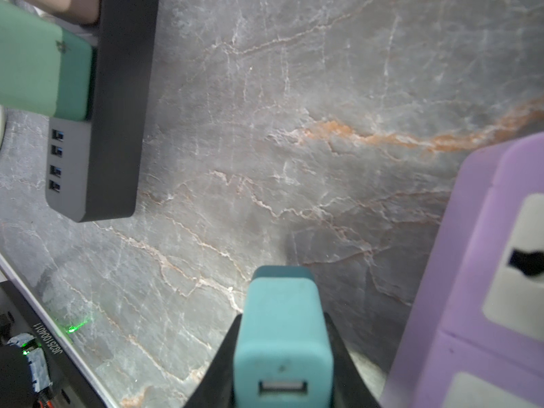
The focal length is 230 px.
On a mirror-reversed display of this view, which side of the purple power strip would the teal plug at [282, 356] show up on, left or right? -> Right
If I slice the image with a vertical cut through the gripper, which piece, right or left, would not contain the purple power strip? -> Left
